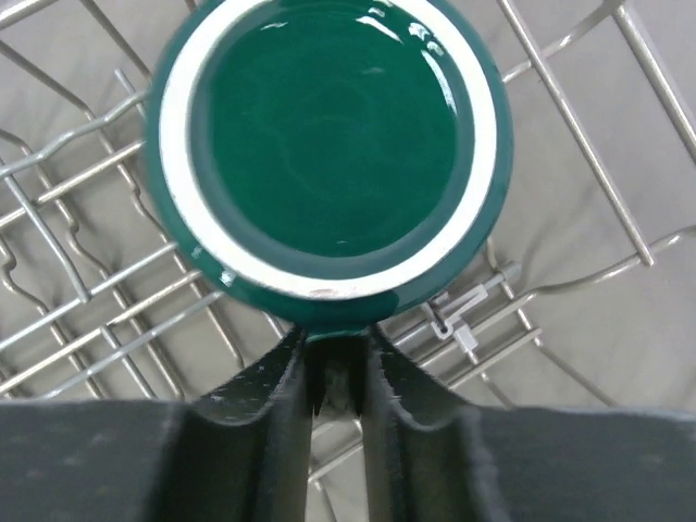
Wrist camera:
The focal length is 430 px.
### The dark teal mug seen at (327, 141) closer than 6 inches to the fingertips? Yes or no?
Yes

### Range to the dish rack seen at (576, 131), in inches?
7.8 inches

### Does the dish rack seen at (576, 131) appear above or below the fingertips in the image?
Above

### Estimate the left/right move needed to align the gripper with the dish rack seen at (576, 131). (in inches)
Right 4.4 inches

